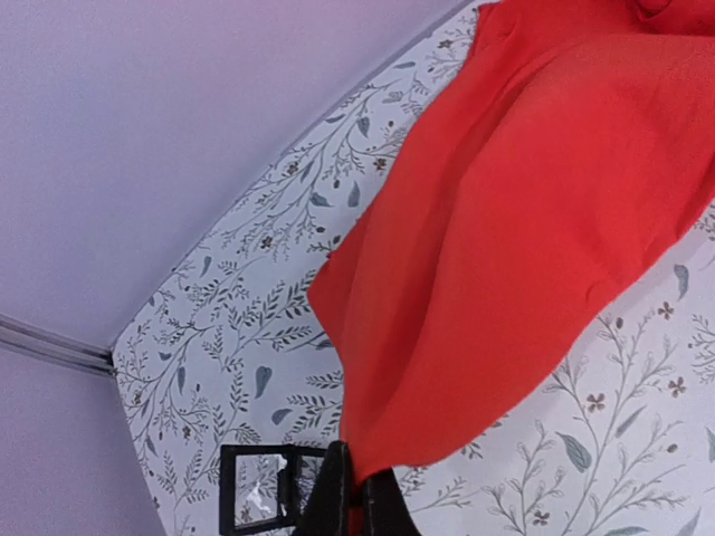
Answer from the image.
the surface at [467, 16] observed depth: 402mm.
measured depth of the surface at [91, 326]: 449mm.
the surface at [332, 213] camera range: 370mm.
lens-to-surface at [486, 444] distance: 232mm.
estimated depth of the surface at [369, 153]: 380mm.
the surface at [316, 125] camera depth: 434mm.
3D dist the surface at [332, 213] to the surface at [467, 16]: 316mm.
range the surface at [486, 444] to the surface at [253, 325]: 239mm.
